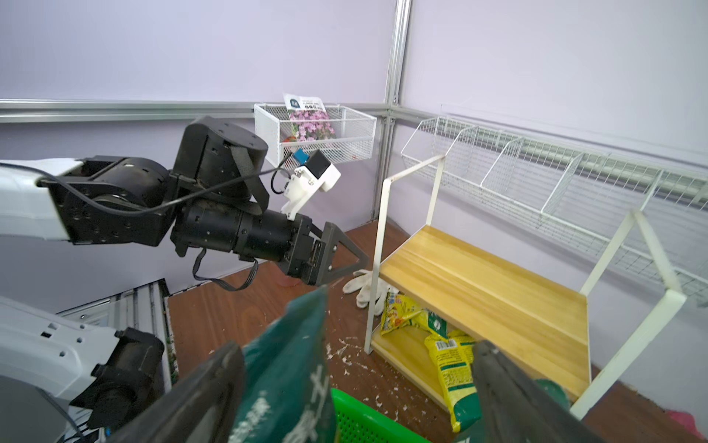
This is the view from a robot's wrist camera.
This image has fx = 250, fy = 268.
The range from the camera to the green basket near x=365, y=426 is 34.2 centimeters.
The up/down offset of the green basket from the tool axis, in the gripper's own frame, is 30.8 centimeters down.
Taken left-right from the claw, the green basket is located 1.2 centimeters right.
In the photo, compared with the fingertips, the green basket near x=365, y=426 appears lower.
